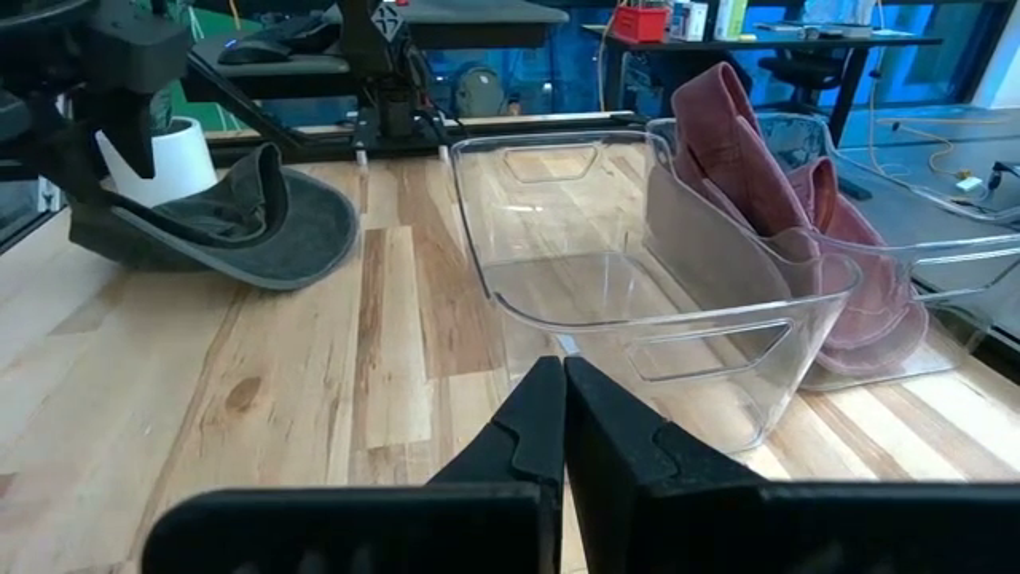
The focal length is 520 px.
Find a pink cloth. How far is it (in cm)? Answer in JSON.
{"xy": [770, 200], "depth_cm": 30.3}
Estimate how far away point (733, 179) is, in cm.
33.1
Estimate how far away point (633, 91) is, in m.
2.733
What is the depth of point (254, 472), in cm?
26.5
